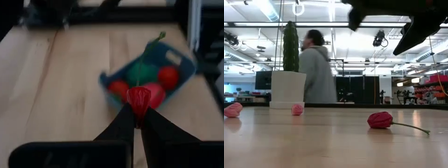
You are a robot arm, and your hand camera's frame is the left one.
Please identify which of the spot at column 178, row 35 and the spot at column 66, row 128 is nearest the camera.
The spot at column 66, row 128.
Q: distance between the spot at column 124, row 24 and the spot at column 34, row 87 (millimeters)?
283 mm.
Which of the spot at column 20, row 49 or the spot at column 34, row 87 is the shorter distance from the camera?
The spot at column 34, row 87.
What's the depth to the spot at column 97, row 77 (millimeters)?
314 mm.
